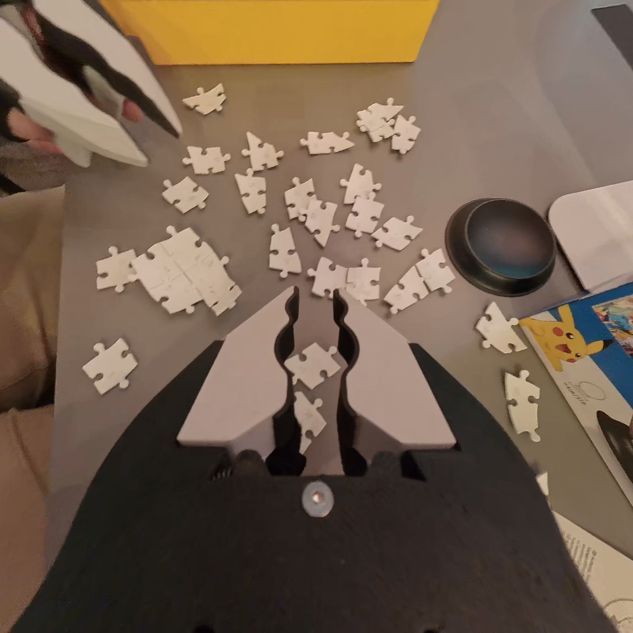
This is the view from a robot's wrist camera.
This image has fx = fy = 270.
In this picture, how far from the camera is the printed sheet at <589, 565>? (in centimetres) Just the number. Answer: 16.5
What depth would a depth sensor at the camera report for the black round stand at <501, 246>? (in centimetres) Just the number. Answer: 21.1
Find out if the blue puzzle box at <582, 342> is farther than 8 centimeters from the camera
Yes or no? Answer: Yes
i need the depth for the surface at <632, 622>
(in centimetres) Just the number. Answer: 15.8
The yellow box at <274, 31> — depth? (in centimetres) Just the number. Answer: 24.4
